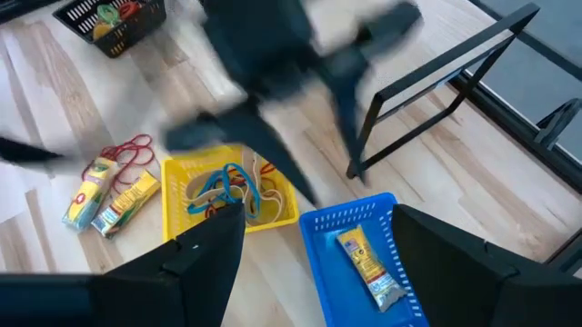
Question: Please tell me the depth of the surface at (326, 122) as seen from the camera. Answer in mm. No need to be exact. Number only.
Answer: 452

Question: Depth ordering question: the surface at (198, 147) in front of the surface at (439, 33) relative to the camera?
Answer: Yes

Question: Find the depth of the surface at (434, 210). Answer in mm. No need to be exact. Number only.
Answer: 390

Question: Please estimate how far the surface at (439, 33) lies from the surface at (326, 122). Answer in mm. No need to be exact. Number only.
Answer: 187

